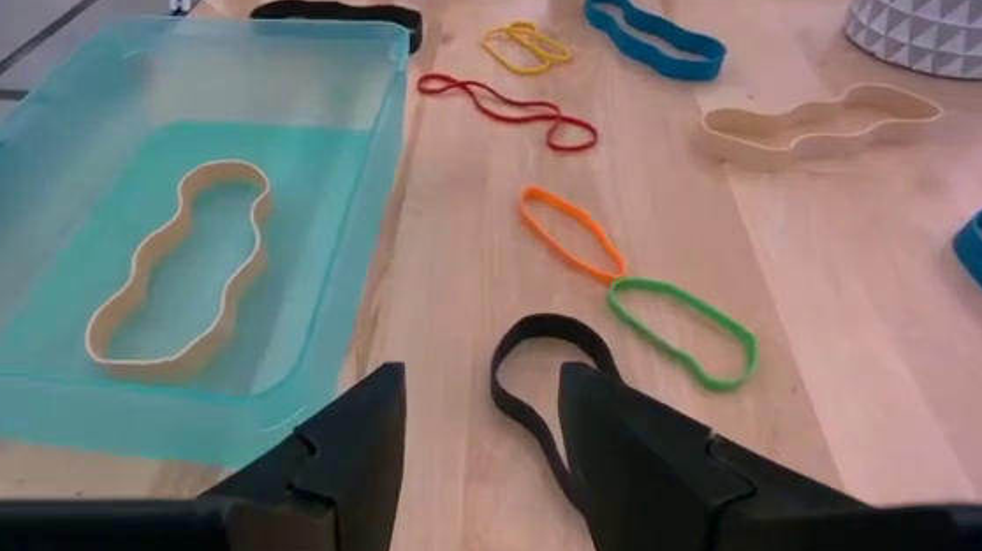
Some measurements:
Operator: how much do we shift the wrist sideways to center the fingers on the green bin @ <124, 229>
Tell me briefly.
Robot: 17.8 cm left, more or less.
